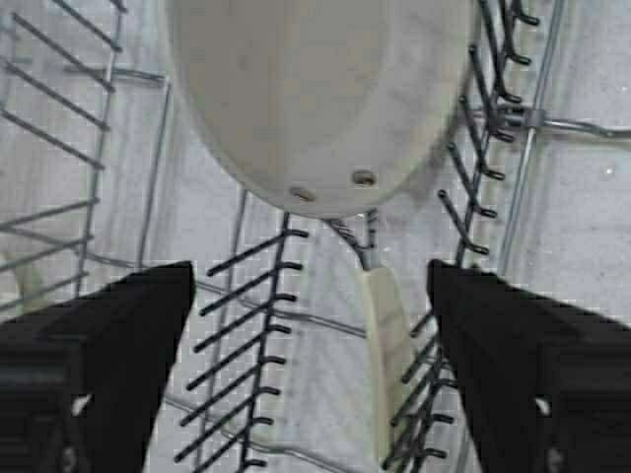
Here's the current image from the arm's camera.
In this image, the depth of point <498, 69> is roughly 29.7 cm.
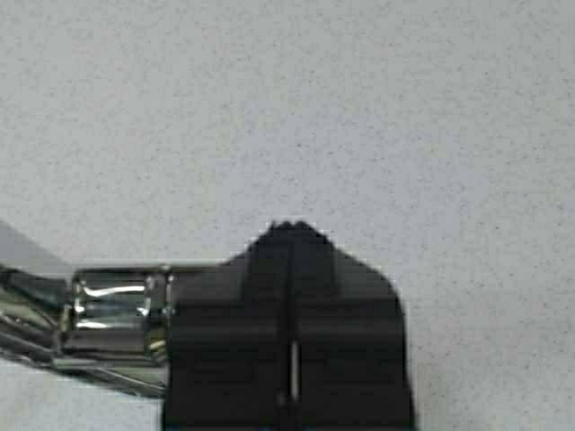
In this image, the depth of the lever seen at <108, 317> is roughly 19.4 cm.
